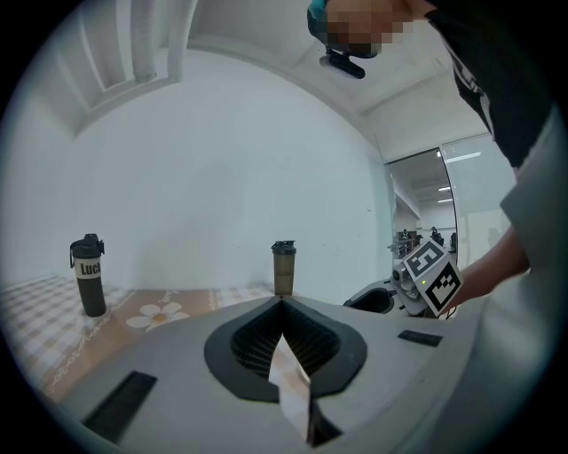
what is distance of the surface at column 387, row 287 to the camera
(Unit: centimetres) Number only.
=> 19.0
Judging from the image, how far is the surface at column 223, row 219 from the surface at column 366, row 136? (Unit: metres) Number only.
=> 2.100
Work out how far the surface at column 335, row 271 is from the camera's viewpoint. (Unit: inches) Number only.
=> 35.6
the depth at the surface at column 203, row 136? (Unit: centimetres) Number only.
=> 50.9
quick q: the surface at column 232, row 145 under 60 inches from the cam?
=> yes
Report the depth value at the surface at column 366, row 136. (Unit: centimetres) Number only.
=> 148.9
